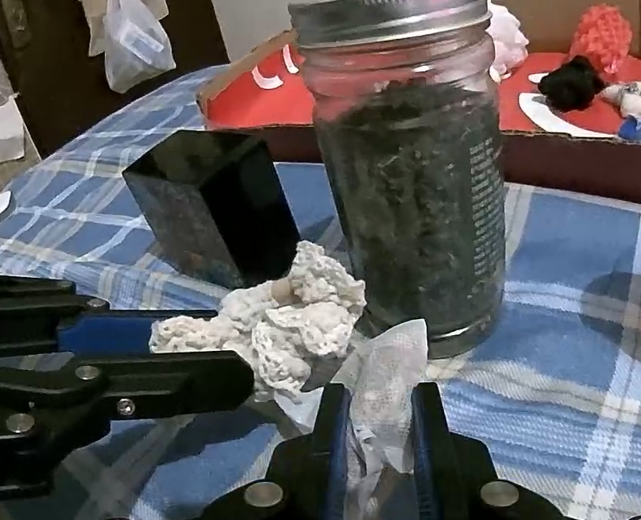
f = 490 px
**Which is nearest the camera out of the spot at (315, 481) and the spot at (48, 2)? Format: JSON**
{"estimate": "spot at (315, 481)"}

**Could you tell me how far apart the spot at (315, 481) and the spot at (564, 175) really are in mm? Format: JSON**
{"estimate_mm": 193}

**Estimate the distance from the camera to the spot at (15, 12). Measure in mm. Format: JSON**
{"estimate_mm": 1003}

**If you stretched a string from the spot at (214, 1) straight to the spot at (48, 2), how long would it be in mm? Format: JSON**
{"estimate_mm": 680}

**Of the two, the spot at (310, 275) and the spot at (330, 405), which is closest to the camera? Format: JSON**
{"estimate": "spot at (330, 405)"}

